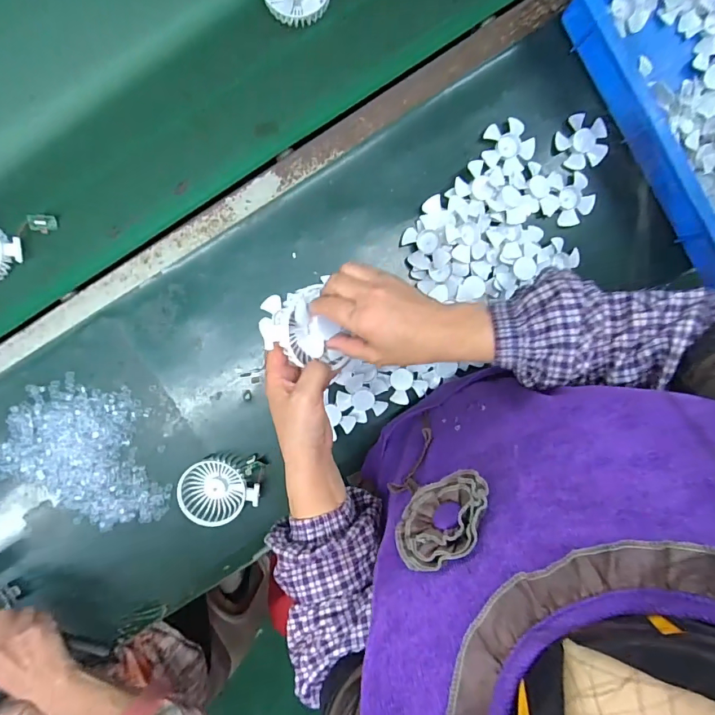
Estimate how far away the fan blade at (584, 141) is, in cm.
60.1
